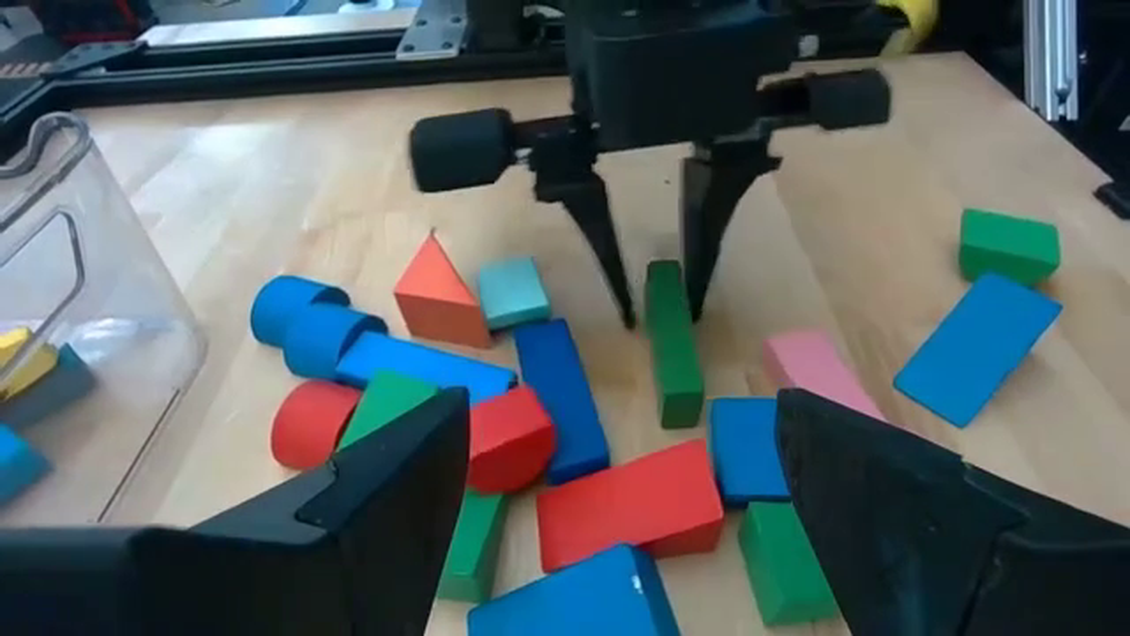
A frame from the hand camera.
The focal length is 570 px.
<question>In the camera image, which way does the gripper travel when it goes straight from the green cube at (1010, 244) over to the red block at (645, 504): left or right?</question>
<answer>left</answer>
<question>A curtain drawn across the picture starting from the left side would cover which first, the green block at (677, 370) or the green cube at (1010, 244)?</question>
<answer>the green block</answer>
